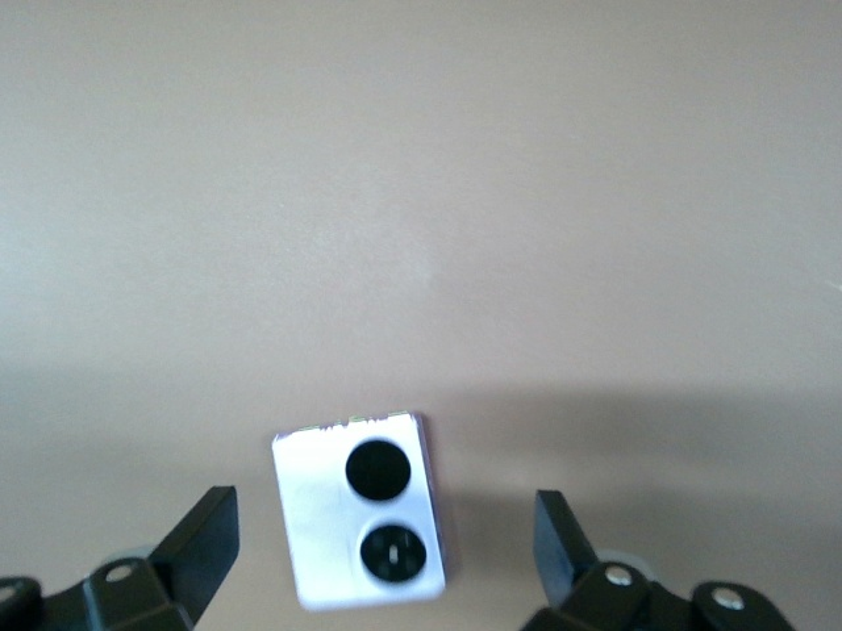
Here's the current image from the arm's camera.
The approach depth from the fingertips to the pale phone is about 6.9 cm.
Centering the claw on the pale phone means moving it 1.7 cm left and 3.9 cm down.
